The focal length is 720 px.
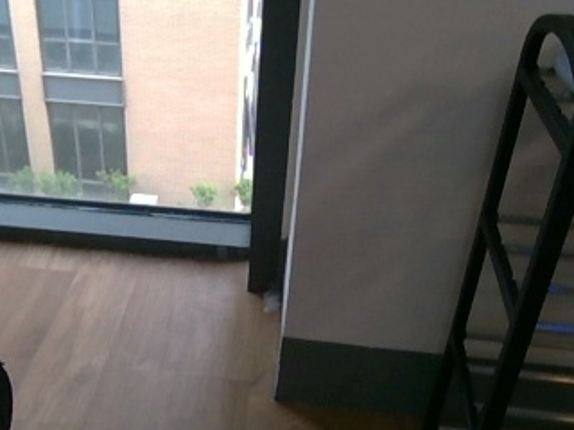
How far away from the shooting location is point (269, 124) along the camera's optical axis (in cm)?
94.2

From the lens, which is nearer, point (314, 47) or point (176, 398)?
point (314, 47)

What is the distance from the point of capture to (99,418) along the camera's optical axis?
817mm

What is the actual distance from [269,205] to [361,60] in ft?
1.393

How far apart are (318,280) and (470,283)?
154mm

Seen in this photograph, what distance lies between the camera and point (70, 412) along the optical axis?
81.9 centimetres

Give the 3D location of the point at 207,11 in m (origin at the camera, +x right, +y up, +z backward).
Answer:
(-0.115, 0.291, -1.024)

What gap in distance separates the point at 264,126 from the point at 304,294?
270mm

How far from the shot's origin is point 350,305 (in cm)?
77.3

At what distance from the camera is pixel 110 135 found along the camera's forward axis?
115.1 cm

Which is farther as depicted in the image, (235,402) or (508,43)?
(235,402)

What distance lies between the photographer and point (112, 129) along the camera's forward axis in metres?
1.146

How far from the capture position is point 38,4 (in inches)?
41.42

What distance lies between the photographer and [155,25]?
1.046 m

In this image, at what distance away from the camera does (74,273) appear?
42.74 inches

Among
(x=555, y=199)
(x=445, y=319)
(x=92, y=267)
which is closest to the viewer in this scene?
(x=555, y=199)

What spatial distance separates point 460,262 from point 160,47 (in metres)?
0.575

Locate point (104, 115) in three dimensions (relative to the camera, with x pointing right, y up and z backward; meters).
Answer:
(-0.293, 0.160, -1.134)

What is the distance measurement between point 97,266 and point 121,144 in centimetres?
20.5

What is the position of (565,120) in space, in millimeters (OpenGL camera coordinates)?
(173, 58, -460)

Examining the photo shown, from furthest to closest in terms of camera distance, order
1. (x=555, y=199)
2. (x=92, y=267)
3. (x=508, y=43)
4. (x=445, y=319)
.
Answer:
(x=92, y=267) > (x=445, y=319) > (x=508, y=43) > (x=555, y=199)

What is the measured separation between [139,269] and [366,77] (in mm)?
596

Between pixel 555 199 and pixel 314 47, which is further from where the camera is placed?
pixel 314 47
